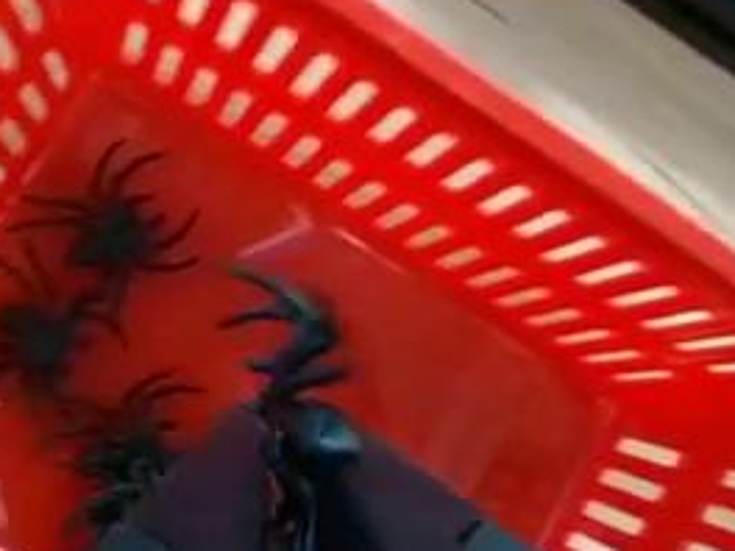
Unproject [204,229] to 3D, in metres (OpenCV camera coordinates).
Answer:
(-0.031, -0.009, 0.171)

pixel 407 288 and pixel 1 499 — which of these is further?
pixel 407 288

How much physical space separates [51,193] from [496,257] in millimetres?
82

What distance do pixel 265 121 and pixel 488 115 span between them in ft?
0.148

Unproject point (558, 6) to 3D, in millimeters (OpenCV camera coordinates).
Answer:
(39, -56, 200)

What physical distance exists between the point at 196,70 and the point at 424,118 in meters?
0.042

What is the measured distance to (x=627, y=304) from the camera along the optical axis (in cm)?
16.2

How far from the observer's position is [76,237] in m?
0.163

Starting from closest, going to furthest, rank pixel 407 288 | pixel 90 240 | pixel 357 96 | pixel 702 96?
pixel 357 96 → pixel 90 240 → pixel 407 288 → pixel 702 96

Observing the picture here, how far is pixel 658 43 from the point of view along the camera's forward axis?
0.680ft

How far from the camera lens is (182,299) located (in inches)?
6.66

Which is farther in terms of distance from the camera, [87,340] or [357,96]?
[87,340]

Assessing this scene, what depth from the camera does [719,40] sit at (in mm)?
206

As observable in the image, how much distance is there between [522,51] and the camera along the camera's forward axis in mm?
197

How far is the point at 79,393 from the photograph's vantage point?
0.162m

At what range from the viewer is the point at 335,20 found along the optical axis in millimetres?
126

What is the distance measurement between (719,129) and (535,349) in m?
0.066
